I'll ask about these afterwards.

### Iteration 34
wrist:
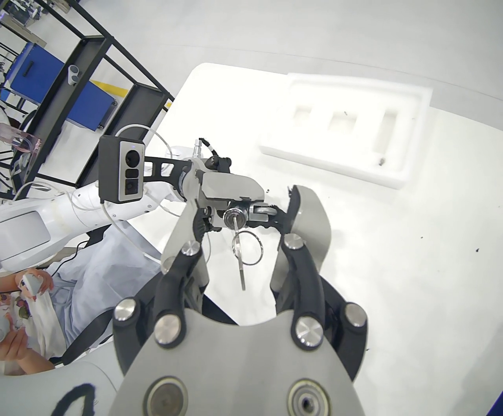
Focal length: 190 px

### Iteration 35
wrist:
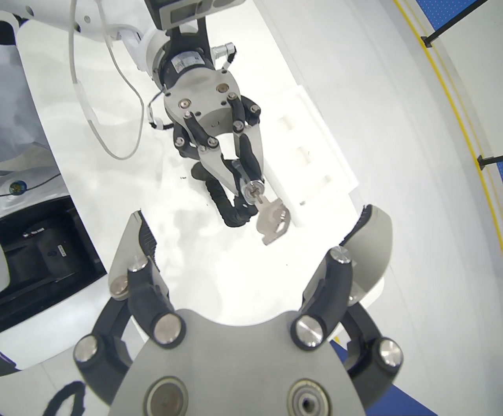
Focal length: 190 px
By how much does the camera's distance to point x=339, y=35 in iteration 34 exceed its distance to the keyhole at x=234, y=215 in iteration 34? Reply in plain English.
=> 978 millimeters.
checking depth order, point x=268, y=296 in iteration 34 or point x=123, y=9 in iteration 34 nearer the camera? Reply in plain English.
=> That's point x=268, y=296 in iteration 34.
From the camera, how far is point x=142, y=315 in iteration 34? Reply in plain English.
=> 68 millimeters from the camera.
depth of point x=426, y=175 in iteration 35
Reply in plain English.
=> Roughly 1517 millimeters from the viewpoint.
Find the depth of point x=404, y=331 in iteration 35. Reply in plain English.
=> It's roughly 1277 millimeters from the lens.
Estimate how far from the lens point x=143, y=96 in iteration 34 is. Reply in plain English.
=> About 1136 millimeters.
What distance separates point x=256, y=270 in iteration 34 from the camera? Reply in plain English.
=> 422 millimeters or so.
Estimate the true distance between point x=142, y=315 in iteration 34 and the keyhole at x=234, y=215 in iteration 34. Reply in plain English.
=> Straight line: 95 millimeters.
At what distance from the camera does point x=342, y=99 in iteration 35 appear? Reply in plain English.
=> Roughly 1330 millimeters from the viewpoint.
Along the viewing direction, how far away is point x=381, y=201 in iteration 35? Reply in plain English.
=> 1341 millimeters.
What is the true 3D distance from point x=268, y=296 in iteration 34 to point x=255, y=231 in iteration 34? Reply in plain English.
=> Just about 145 millimeters.
